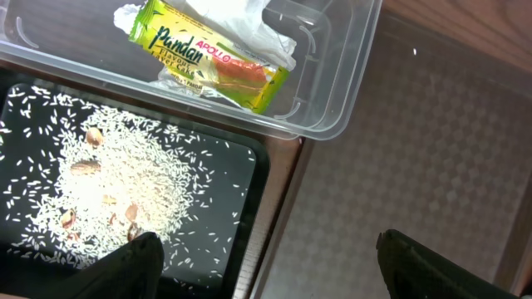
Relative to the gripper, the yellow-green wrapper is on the left.
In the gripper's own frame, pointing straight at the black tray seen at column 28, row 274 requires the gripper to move down.
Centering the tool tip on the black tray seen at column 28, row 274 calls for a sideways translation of 9.4 inches left.
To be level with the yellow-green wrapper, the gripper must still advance 7.3 inches.
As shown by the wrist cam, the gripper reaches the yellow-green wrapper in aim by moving up.
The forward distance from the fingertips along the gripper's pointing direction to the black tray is 4.5 inches.
